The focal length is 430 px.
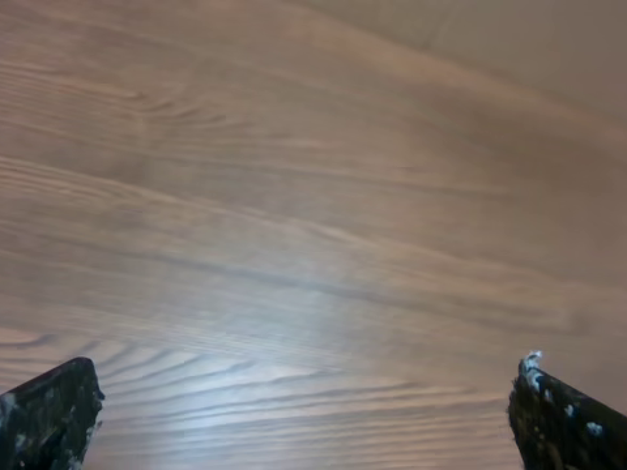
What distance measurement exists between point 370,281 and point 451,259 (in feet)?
0.408

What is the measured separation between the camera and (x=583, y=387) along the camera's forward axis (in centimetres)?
52.8

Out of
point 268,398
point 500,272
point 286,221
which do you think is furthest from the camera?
point 500,272

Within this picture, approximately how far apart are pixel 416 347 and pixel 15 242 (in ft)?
1.363

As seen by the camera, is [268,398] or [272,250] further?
[272,250]

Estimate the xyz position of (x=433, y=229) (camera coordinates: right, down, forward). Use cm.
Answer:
(15.5, -0.8, 55.3)

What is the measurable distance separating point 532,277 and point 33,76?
2.151 ft

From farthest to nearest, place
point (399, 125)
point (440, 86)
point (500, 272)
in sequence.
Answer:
point (440, 86) → point (399, 125) → point (500, 272)

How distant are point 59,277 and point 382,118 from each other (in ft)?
1.468

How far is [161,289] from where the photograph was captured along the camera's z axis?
410 millimetres

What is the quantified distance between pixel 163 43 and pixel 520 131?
1.844ft

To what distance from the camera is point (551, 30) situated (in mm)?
670

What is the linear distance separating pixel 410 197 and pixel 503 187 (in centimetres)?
17.0

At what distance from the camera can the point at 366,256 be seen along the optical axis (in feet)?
1.648

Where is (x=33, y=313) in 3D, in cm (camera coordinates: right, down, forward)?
(-24.4, 6.9, 36.6)

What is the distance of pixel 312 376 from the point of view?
1.389 ft

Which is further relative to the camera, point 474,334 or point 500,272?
point 500,272

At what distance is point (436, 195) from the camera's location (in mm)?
580

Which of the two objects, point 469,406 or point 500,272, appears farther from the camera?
point 500,272

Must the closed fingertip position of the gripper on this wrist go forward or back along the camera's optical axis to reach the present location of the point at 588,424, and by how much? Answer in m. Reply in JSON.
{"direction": "back", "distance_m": 0.025}

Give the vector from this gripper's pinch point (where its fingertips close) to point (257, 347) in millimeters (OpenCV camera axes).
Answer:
(-53, 77, 322)

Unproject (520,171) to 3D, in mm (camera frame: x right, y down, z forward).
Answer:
(321, -98, 658)

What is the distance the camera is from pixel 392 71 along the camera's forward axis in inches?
25.84

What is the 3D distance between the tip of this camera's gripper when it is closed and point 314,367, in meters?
0.347

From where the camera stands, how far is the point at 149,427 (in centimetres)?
36.0

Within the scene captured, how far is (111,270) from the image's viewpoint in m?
0.402

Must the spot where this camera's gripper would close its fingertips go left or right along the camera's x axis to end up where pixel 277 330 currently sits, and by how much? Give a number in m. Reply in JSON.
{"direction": "left", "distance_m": 0.035}
